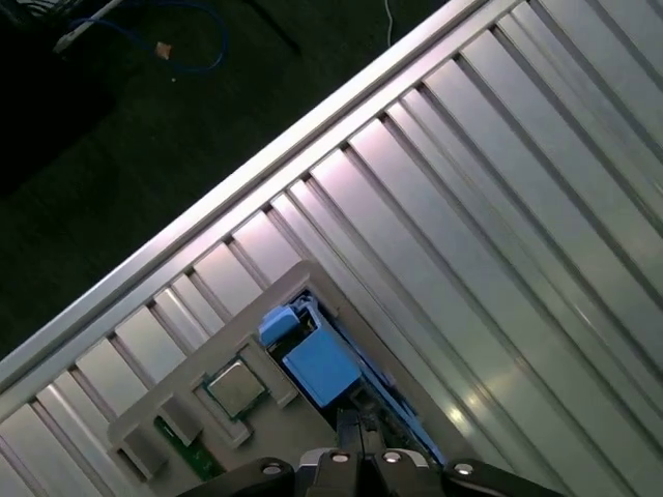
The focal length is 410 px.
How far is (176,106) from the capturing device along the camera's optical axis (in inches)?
44.62

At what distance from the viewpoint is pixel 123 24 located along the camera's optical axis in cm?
113.7

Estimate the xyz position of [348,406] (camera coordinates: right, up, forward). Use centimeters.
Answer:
(0.7, -6.4, 17.1)

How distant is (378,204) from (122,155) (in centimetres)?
102.9

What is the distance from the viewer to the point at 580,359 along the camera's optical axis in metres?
0.33

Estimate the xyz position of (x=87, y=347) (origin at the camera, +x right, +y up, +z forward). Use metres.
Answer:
(-0.192, -0.074, 0.319)

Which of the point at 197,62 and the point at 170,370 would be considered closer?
the point at 170,370

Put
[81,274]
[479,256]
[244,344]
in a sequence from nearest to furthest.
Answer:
[244,344] → [479,256] → [81,274]

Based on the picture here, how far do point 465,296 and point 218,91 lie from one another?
3.392 ft

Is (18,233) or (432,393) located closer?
(432,393)

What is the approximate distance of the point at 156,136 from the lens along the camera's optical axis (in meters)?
1.13

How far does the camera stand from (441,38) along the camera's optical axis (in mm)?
338

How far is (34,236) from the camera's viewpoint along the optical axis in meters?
1.11

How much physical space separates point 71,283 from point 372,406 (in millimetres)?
1181

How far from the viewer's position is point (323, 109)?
330 mm

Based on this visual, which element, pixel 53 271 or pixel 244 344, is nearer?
pixel 244 344

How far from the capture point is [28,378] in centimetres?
31.8

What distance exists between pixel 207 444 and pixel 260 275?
0.444ft

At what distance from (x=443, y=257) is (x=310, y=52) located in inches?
39.67

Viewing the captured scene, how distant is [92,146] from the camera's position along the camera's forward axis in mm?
1123

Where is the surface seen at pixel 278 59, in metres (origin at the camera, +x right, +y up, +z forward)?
(-0.150, 0.544, 1.145)

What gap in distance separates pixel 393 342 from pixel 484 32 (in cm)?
26.5

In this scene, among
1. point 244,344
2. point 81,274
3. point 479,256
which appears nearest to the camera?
point 244,344
